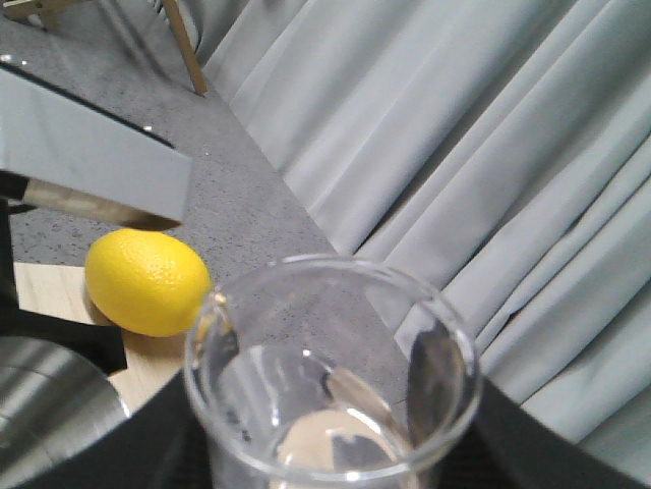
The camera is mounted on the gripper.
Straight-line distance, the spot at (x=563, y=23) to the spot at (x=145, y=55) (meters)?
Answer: 0.614
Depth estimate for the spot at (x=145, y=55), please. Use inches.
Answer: 31.9
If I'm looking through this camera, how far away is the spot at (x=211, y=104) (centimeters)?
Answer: 83.1
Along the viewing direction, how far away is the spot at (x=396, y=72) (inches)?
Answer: 27.9
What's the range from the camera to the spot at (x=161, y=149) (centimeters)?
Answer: 13.5
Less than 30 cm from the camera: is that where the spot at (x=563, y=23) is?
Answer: No
